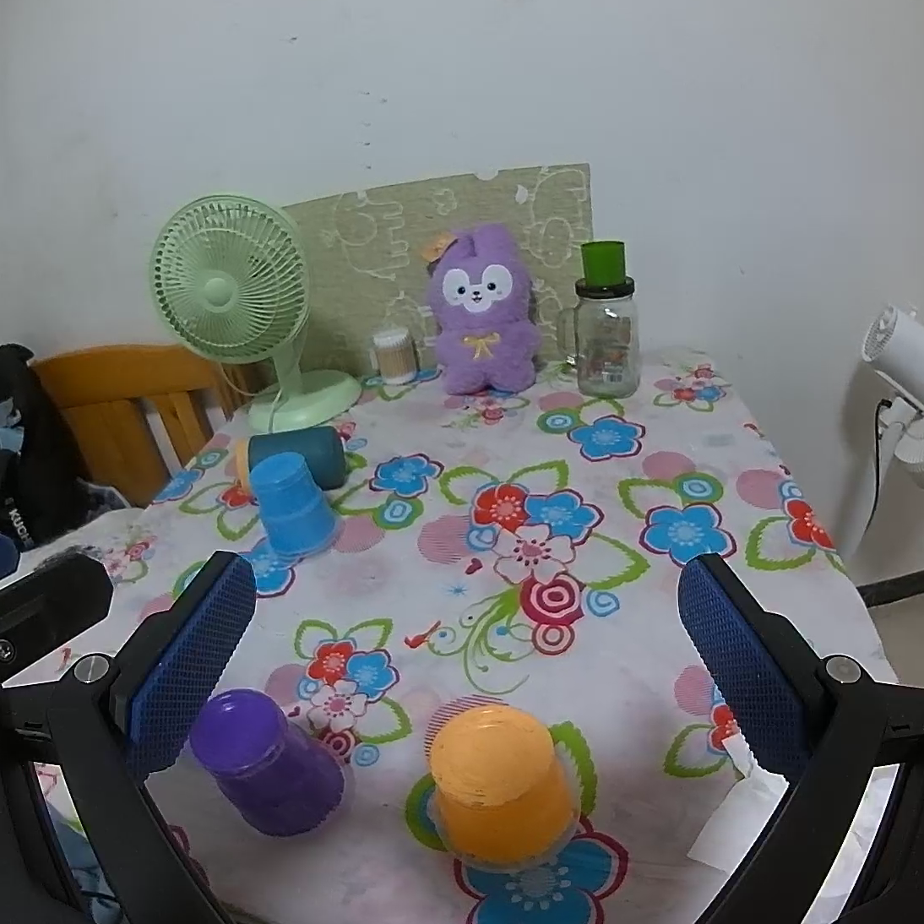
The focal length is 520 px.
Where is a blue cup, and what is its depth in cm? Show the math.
Position in the image: (295, 503)
Edges: (277, 453), (309, 555)
Size in the image = √((309 - 277)² + (555 - 453)²) = 107 px
Real size ≈ 9.4 cm
Depth = focal length · real size / size in the image = 520 · 9.4 / 107 = 45.7 cm
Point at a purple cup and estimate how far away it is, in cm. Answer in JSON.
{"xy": [267, 764], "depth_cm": 18.6}
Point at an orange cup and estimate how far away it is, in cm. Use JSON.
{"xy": [499, 782], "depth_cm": 17.1}
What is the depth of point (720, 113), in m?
0.572
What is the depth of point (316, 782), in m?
0.212
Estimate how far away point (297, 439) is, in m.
0.522
